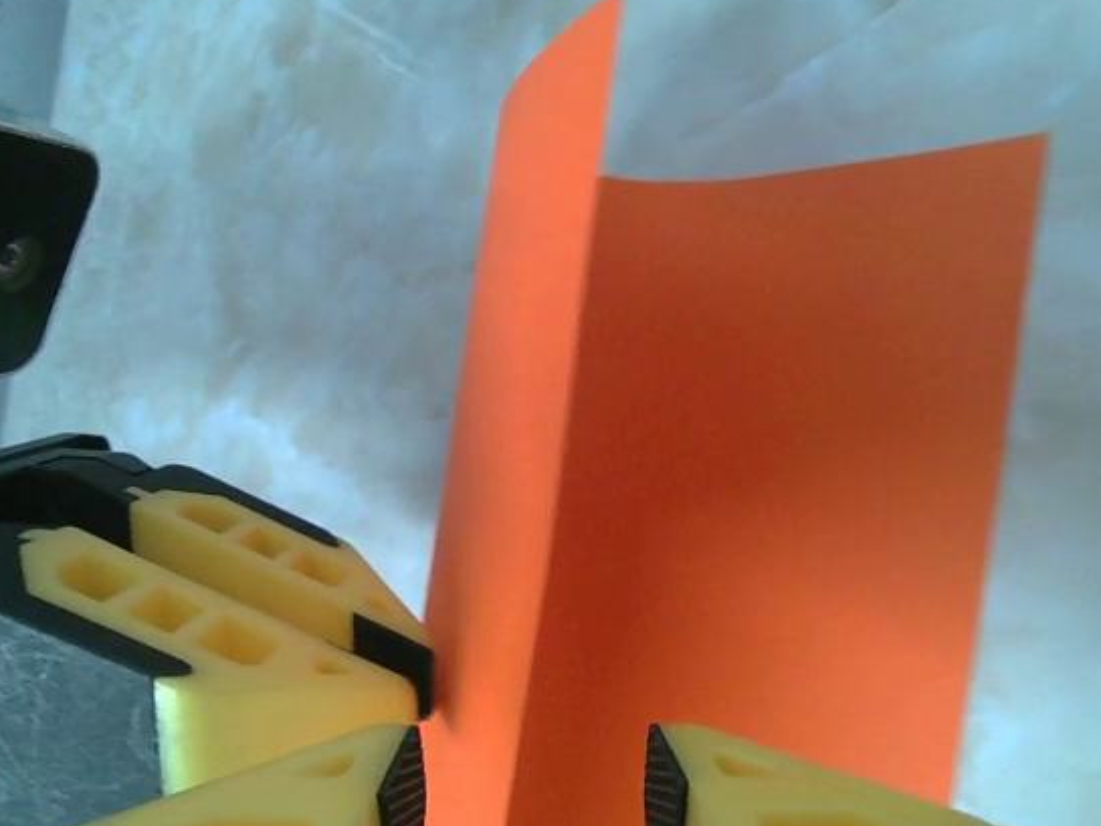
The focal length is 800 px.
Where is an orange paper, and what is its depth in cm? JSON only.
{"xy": [726, 449], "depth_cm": 17.0}
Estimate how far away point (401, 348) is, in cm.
25.5
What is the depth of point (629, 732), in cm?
17.9
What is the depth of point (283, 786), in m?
0.075
